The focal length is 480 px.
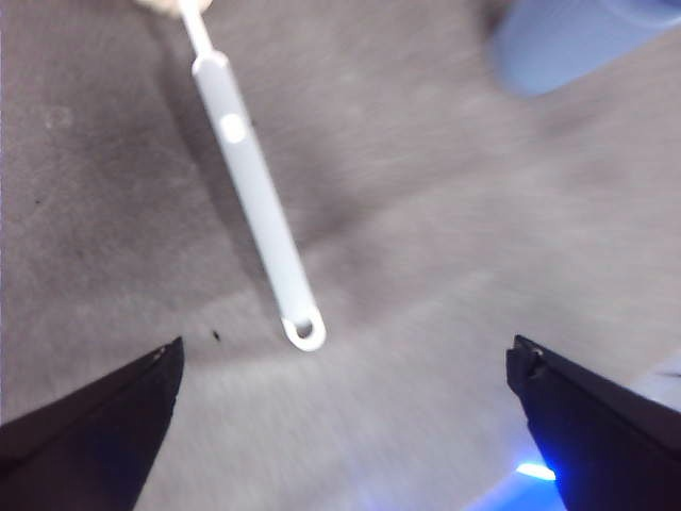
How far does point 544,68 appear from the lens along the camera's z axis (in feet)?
0.990

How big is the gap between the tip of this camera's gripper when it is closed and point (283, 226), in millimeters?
139

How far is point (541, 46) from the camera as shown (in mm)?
288

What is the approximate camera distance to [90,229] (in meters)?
0.248

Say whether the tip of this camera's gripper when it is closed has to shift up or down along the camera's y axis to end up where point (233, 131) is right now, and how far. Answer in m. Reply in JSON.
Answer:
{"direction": "up", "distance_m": 0.094}

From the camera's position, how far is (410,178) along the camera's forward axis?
300 millimetres

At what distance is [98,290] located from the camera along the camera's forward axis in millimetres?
243

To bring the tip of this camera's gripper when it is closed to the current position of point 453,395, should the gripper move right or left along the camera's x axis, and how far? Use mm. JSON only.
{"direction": "right", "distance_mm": 22}

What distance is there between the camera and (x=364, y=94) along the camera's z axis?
30.3 cm

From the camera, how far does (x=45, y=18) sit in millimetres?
262

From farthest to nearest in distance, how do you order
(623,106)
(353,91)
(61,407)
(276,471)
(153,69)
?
(623,106) → (353,91) → (153,69) → (276,471) → (61,407)

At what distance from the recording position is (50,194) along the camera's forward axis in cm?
24.6

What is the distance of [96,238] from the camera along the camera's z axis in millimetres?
248

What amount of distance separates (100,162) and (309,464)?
193 millimetres

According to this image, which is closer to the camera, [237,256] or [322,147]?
[237,256]

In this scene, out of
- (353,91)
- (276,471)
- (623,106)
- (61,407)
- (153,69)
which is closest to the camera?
(61,407)

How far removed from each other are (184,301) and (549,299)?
221 mm

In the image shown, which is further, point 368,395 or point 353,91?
point 353,91

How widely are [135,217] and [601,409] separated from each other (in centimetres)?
23.8

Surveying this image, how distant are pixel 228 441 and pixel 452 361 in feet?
0.694

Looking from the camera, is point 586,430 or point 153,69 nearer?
point 586,430

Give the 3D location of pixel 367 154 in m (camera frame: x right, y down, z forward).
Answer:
(0.012, -0.062, 0.296)

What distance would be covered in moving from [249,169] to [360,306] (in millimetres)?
98

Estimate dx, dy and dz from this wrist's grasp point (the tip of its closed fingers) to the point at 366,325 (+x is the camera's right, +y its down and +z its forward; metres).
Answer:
(0.011, 0.013, 0.143)

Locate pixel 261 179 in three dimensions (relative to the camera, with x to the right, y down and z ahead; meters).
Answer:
(-0.047, -0.041, 0.259)

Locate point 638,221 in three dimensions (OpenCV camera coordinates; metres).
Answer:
(0.203, -0.024, 0.340)

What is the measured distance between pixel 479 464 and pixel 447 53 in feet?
0.973
